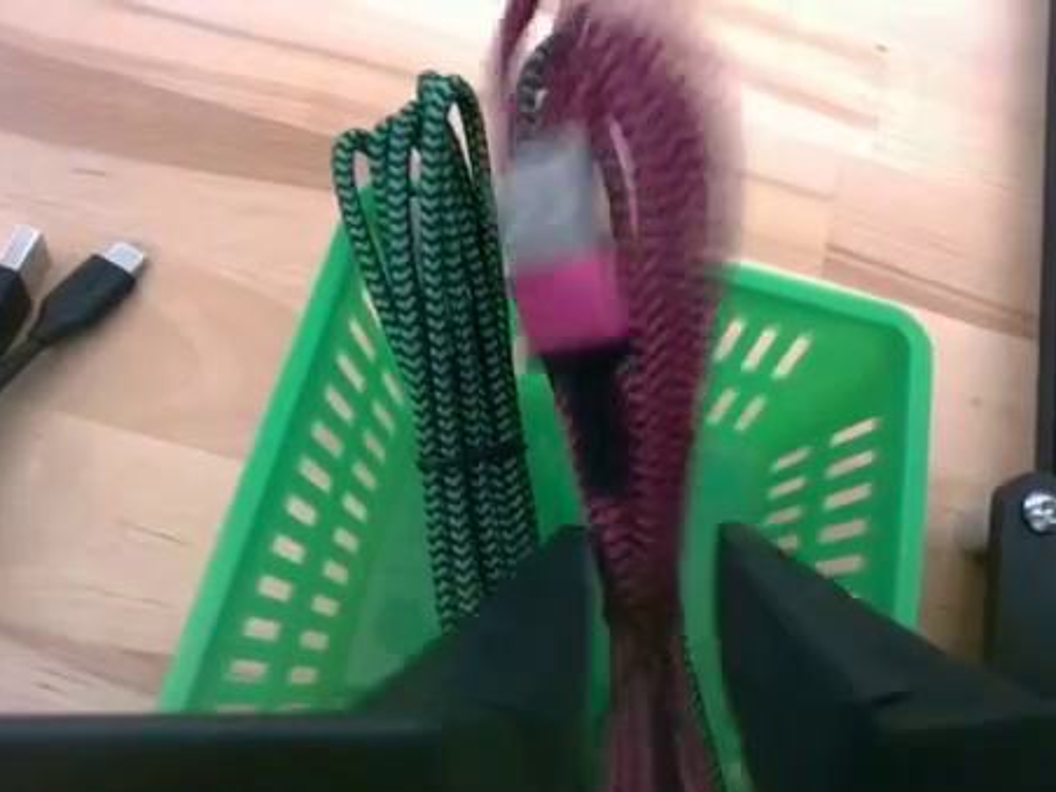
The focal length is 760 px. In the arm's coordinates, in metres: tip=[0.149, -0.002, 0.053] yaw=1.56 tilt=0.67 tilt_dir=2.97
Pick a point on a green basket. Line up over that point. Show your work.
Green basket: pixel (314, 617)
Where the gripper would land: (657, 553)
Error right in the picture ≈ -0.056 m
Error up in the picture ≈ -0.008 m
Picture right, in the arm's axes = (cos(yaw), sin(yaw)) = (cos(1.56), sin(1.56)) = (0.011, 1.000)
Picture up, in the arm's axes = (-sin(yaw), cos(yaw)) = (-1.000, 0.011)
Move = error right * picture right + error up * picture up = -0.056 * (0.011, 1.000) + (-0.008) * (-1.000, 0.011) = (0.007, -0.056) m
Goal = tip + move = (0.149, -0.002) + (0.007, -0.056) = (0.156, -0.058) m
Length of the move = sqrt(0.007^2 + (-0.056)^2) = 0.056 m
Lined up before the move (within 0.02 m)? 0.056 >= 0.02, so no
